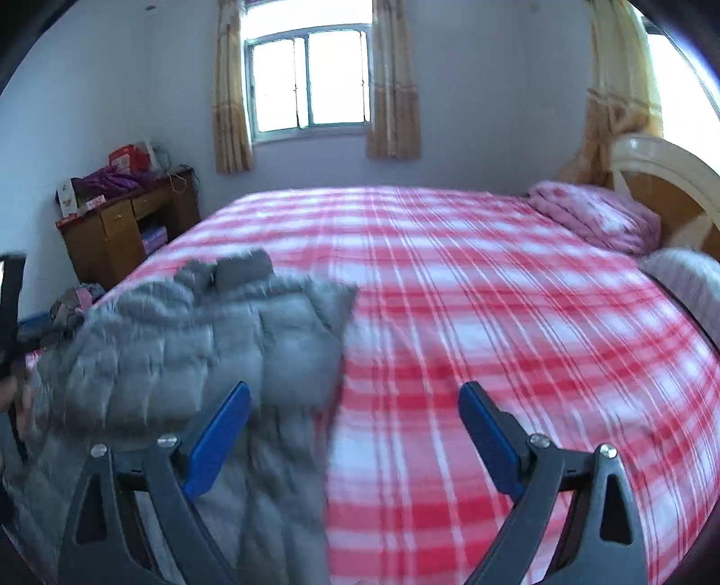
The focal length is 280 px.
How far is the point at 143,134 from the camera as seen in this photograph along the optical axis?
166.3 cm

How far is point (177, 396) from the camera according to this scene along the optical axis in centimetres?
24.8

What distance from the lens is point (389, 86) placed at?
145.9cm

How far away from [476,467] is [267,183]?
90.97 inches

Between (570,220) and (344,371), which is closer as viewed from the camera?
(344,371)

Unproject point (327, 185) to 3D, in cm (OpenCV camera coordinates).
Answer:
(-18.3, -96.9, 203.1)

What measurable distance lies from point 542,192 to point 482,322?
40.41 inches

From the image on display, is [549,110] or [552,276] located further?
[549,110]

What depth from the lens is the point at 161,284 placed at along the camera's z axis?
0.44 meters

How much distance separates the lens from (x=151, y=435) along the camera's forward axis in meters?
0.21

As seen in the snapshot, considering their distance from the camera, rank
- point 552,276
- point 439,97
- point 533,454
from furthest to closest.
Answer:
1. point 439,97
2. point 552,276
3. point 533,454

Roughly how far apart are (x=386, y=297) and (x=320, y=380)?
0.719 feet

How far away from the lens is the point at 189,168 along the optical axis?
185.9 centimetres

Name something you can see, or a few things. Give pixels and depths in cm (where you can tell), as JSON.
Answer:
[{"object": "pale curved headboard", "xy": [666, 167]}, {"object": "red-and-white plaid bedspread", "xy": [495, 315], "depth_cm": 38.4}, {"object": "folded pink quilt", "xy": [599, 216]}, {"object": "jacket", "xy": [203, 342], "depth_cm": 32.6}]

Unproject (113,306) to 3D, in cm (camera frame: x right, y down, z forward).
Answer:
(-44.2, -0.2, 37.2)

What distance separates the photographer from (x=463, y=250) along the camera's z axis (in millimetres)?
590

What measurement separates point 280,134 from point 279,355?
219.3 cm

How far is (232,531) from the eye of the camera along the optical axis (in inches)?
5.71
